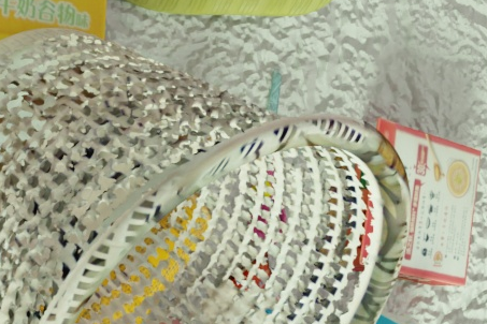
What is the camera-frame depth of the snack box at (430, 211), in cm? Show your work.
Edges: (428, 134), (428, 284)
Physical span across the view: about 11.8 cm
Span in the image = 284 - 134 = 150 px
Focal length: about 990 px
Distance from the camera = focal length * physical span / span in the image = 990 * 11.8 / 150 = 77.9 cm
